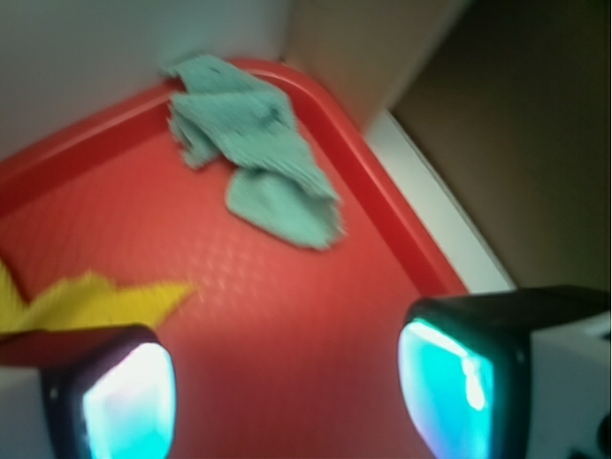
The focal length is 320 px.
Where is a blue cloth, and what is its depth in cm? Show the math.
Location: (234, 115)
Edges: (199, 56), (294, 243)
Span in pixels = √((294 − 199)² + (243 − 56)²) = 210 px
True span ≈ 10.4 cm
Distance = focal length × true span / span in pixels = 320 × 10.4 / 210 = 15.8 cm
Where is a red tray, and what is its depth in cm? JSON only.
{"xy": [281, 344], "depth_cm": 15.5}
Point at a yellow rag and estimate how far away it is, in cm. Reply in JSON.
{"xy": [86, 301], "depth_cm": 13.1}
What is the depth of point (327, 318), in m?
0.162
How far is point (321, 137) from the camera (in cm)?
17.8
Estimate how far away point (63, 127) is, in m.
0.147
